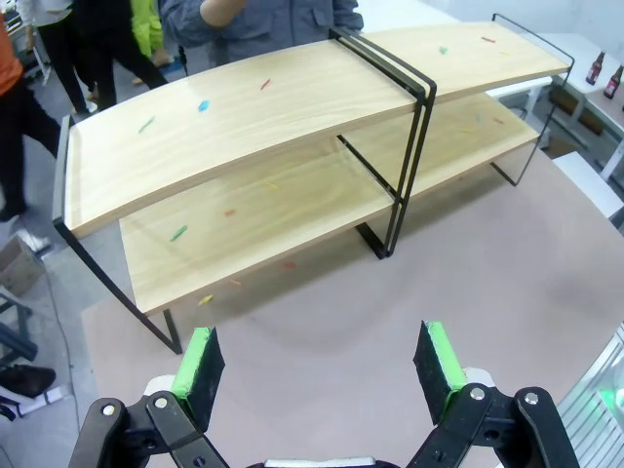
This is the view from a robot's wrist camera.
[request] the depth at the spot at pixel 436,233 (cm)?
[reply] 68.1
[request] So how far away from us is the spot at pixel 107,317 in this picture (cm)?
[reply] 58.3
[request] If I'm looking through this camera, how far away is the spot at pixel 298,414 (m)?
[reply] 0.495
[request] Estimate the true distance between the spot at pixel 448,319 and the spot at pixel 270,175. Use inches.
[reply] 15.4
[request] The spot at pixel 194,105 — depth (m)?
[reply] 0.375
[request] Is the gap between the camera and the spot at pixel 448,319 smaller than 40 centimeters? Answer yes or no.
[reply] No
